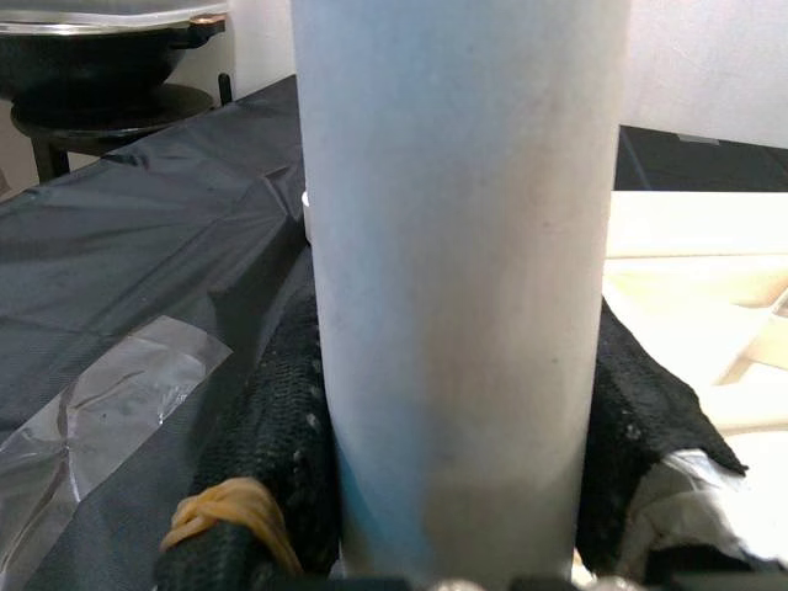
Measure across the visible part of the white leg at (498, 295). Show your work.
Physical size ≈ 3.2 cm
Opposite edges: (318, 295), (600, 295)
Size in the image = 600 − 318 = 282 px
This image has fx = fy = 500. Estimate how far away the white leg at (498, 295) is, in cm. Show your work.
Distance = focal length × physical size / size in the image = 500 × 3.2 / 282 = 5.7 cm
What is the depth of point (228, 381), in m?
0.233
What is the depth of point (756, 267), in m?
0.334
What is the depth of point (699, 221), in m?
0.389
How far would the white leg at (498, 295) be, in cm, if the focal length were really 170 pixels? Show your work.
Distance = focal length × physical size / size in the image = 170 × 3.2 / 282 = 1.9 cm
